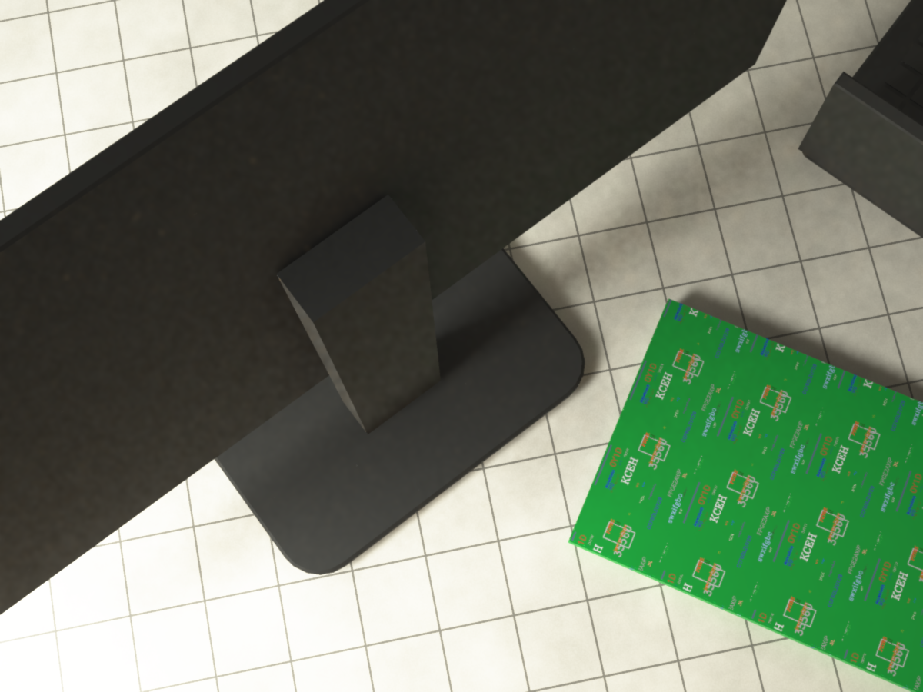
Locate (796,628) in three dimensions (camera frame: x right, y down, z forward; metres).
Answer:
(0.194, 0.164, 0.721)

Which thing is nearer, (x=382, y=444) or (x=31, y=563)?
(x=31, y=563)

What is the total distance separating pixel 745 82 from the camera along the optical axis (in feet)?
2.668

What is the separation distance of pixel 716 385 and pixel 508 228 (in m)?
0.175

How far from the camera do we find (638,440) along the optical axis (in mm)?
747

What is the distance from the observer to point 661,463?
2.441ft

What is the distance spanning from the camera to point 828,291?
780mm

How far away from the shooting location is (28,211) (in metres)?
0.343

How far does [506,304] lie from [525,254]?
0.129 ft

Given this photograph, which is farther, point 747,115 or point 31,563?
point 747,115

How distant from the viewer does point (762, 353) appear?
759 millimetres

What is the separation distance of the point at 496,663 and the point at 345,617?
9.3 cm

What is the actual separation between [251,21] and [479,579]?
1.292 feet

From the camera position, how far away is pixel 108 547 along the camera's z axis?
2.447ft

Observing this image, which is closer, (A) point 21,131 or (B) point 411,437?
(B) point 411,437

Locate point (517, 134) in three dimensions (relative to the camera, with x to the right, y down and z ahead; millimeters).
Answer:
(25, -93, 549)

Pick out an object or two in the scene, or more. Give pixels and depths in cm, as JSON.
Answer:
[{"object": "monitor", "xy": [317, 247], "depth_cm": 49.5}]

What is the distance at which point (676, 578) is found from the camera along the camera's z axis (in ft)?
2.389
